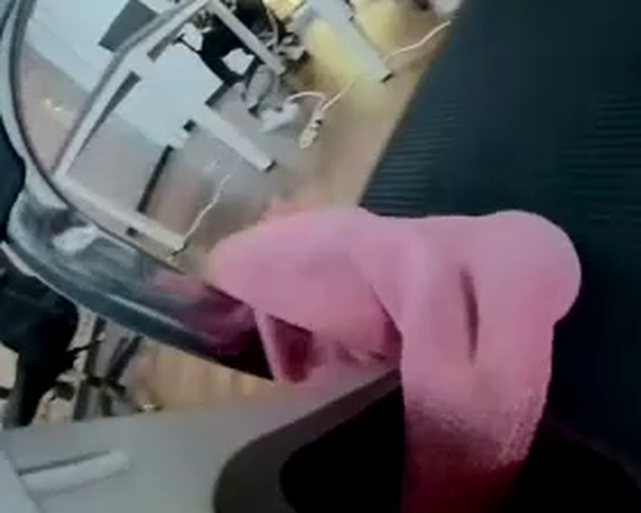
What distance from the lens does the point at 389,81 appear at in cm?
117.6

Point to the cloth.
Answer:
(446,295)

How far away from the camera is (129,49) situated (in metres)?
1.125

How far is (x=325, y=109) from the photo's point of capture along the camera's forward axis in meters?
1.463

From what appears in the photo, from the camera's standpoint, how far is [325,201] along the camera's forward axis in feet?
3.710

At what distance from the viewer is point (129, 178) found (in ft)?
10.952

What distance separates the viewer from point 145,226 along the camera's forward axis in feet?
5.703
